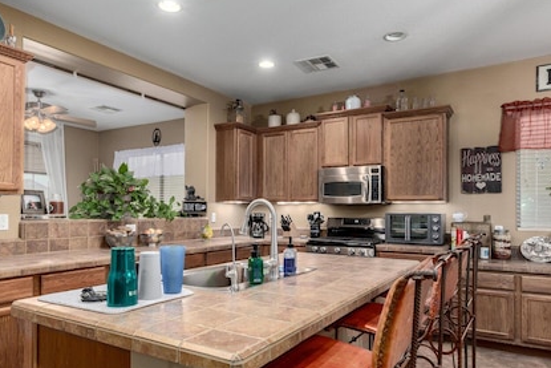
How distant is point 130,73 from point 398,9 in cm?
250

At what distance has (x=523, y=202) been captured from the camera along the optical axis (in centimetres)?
408

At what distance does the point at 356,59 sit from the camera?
161 inches

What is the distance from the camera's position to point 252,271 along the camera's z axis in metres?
1.81

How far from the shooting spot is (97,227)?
11.3 feet

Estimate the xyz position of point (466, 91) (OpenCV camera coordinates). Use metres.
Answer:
(2.05, -0.99, 4.41)

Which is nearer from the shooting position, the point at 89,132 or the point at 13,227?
the point at 13,227

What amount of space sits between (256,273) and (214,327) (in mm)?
677

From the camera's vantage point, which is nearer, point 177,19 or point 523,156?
point 177,19

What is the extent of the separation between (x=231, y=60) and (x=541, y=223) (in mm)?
3470

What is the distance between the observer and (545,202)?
3997 mm

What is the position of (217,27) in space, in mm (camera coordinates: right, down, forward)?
(-488, -1298, 3402)

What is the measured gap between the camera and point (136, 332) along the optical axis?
1076mm

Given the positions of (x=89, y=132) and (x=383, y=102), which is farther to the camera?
(x=89, y=132)

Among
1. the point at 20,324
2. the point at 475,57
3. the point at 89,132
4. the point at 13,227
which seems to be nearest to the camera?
the point at 20,324

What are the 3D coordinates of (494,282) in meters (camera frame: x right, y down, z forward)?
(1.97, 0.89, 3.62)

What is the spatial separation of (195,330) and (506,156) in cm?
407

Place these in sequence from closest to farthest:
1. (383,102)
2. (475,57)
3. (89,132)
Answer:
(475,57), (383,102), (89,132)

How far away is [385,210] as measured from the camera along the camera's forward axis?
4813 millimetres

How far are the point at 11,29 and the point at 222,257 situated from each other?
101 inches

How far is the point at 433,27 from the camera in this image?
3.39m

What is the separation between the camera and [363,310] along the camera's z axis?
207 cm

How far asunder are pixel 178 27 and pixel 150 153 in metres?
4.24
